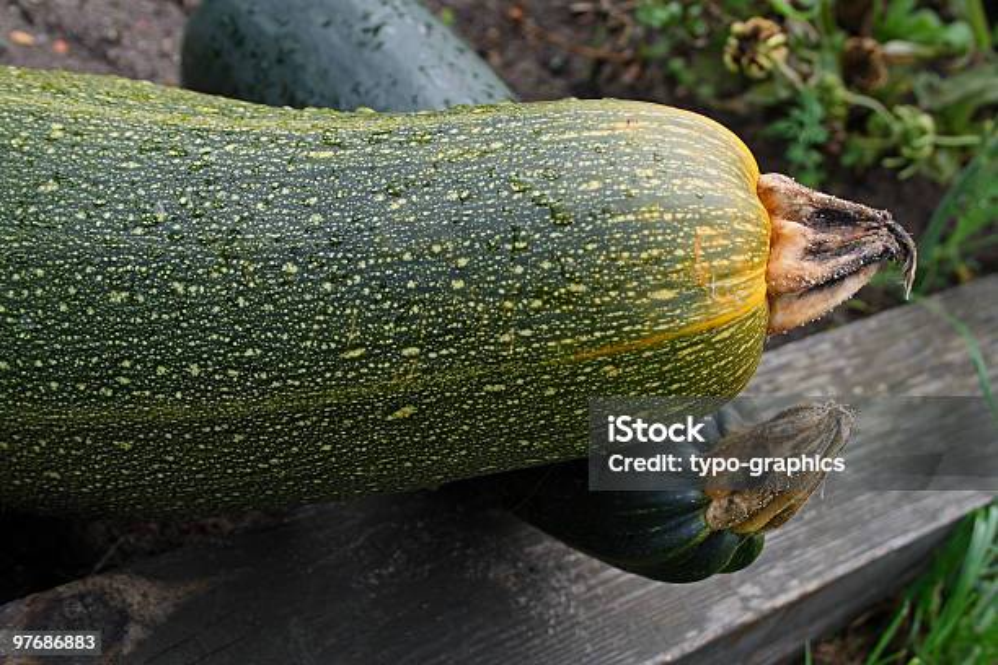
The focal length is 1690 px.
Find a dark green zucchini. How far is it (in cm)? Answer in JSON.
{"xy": [687, 509], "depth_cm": 47.9}
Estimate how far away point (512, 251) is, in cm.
43.5
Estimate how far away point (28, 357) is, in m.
0.435
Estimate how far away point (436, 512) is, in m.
0.529
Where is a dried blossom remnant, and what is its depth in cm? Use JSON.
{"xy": [824, 250], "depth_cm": 46.2}
